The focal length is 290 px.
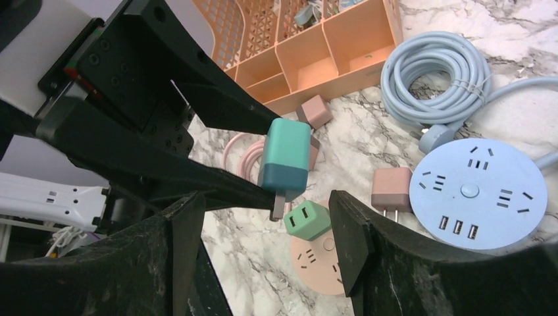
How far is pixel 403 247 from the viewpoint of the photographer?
0.232 ft

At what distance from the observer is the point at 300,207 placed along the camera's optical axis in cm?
31.6

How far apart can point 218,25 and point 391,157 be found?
1.426 ft

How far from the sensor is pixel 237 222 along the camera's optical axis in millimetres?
467

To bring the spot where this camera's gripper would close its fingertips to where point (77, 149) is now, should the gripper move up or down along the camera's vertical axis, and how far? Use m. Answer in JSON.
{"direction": "up", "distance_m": 0.023}

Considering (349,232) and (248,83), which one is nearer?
(349,232)

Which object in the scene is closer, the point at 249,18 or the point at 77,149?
the point at 77,149

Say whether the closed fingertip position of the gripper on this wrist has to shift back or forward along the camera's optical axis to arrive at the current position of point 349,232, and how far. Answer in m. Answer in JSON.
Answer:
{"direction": "back", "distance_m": 0.040}

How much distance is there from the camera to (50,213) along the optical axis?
0.40 meters

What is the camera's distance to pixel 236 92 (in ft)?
0.59

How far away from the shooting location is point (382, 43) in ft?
1.35

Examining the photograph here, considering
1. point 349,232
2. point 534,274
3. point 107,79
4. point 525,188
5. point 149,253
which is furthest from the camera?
point 525,188

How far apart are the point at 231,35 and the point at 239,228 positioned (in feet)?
1.29

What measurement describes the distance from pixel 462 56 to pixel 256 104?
10.20 inches

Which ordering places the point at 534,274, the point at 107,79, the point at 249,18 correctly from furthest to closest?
the point at 249,18 → the point at 107,79 → the point at 534,274

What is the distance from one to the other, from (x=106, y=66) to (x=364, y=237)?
14.3cm

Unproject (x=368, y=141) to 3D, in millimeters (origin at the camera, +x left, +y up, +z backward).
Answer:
(-117, 24, -379)

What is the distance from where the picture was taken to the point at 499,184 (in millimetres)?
253

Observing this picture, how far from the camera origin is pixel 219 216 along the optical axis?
0.50 meters

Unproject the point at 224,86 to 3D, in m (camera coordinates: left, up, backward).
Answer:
(0.035, 0.045, -0.175)

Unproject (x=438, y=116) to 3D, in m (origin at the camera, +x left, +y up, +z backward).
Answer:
(-0.164, 0.045, -0.295)

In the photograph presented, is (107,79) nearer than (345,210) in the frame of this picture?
No

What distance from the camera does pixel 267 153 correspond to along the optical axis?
171 mm

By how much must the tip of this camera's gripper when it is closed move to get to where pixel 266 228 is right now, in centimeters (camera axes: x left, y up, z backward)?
(1.6, -8.5, -27.8)

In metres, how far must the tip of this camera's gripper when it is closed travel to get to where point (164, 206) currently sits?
0.07

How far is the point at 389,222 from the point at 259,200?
8.7cm

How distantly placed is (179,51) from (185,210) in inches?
3.69
